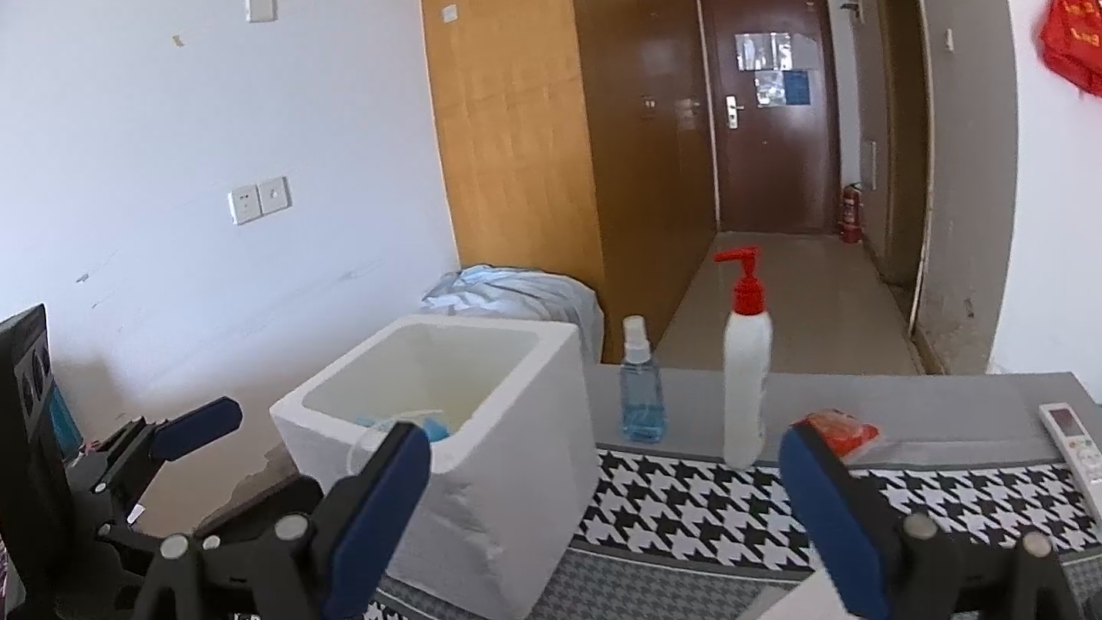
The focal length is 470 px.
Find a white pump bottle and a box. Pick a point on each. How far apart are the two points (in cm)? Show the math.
White pump bottle: pixel (746, 382), depth ≈ 37.0 cm
Box: pixel (488, 513), depth ≈ 23.8 cm
Gap in the image plane ≈ 18.8 cm
Depth gap = 37.0 - 23.8 = 13.2 cm
Total distance = sqrt(gap in the image plane^2 + depth gap^2) = sqrt(18.8^2 + 13.2^2) = 23.0 cm
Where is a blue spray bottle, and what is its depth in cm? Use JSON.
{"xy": [642, 390], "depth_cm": 44.6}
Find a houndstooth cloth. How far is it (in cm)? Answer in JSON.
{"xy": [681, 513], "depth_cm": 36.6}
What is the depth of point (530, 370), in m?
0.300
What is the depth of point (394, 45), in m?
1.312
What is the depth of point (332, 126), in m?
1.144
